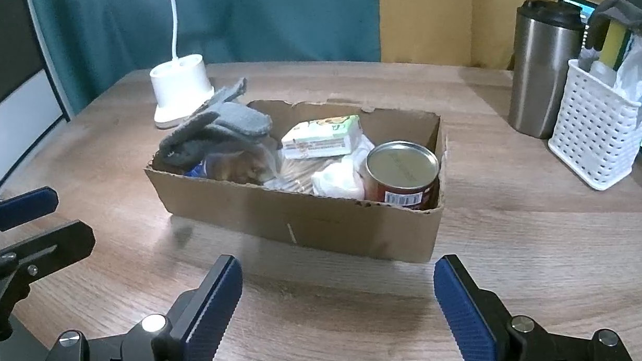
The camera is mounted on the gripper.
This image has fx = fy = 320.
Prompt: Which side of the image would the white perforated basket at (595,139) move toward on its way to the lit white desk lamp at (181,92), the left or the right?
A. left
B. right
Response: A

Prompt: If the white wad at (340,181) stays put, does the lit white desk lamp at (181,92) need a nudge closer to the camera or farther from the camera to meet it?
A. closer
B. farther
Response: A

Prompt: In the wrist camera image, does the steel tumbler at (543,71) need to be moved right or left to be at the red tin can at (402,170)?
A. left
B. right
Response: A

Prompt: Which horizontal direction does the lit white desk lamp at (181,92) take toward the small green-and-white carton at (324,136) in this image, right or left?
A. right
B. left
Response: A

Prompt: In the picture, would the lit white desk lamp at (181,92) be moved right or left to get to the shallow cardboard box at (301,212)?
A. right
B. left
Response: A

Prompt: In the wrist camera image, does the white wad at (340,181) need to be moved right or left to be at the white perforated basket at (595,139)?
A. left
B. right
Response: B

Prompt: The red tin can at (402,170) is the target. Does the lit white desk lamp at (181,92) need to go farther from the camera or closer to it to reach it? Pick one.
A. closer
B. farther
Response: A

